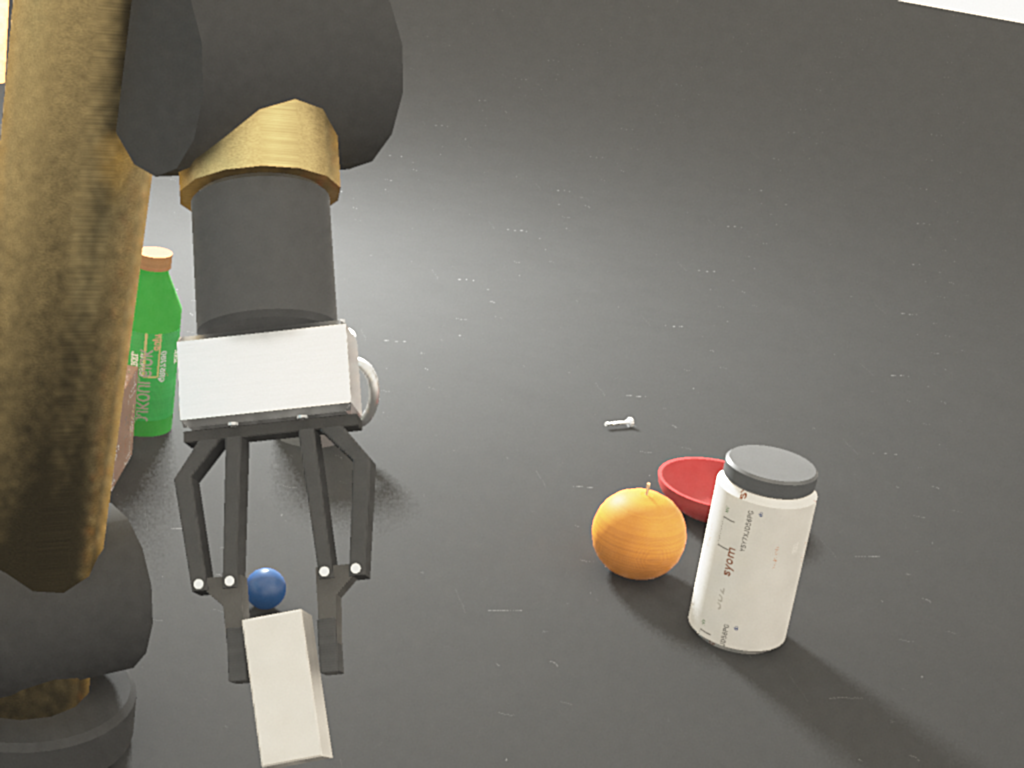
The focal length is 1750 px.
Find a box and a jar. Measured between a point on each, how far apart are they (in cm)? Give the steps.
Box: at (286, 689), depth: about 81.3 cm
Jar: at (753, 549), depth: about 130.5 cm
Difference across the image: about 28.6 cm
Depth difference = 130.5 - 81.3 = 49.2 cm
Distance = sqrt(difference across the image^2 + depth difference^2) = sqrt(28.6^2 + 49.2^2) = 56.9 cm
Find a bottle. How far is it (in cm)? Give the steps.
Pixel: (155, 343)
Edges: (146, 436), (162, 248)
Apparent size = sqrt((162 - 146)^2 + (436 - 248)^2) = 189 px
Physical size: about 17.0 cm
Distance = focal length * physical size / apparent size = 1750 * 17.0 / 189 = 157.4 cm
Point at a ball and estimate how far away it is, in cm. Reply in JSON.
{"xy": [266, 588], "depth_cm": 127.9}
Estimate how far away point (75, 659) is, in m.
1.047
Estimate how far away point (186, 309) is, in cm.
188.3
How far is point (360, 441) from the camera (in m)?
1.617
